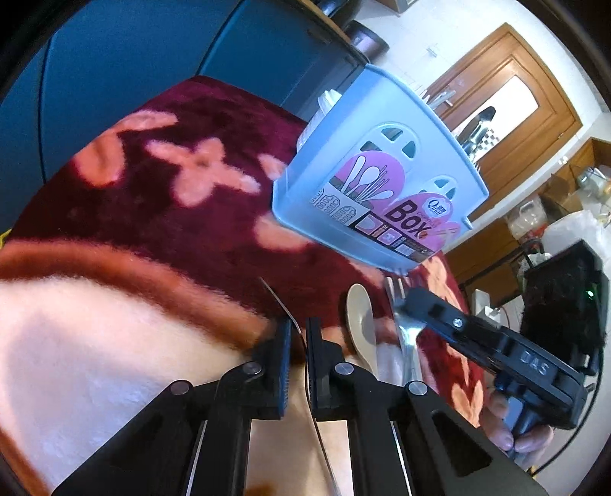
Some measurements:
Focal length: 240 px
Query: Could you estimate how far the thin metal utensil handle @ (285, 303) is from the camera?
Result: 14.0 cm
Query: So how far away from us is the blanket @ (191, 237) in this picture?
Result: 12.5 cm
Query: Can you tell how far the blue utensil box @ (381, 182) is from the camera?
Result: 15.6 cm
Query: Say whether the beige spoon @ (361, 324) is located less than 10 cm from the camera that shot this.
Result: no
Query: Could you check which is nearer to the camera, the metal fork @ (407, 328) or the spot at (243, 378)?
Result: the spot at (243, 378)
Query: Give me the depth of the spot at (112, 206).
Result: 10.0 cm
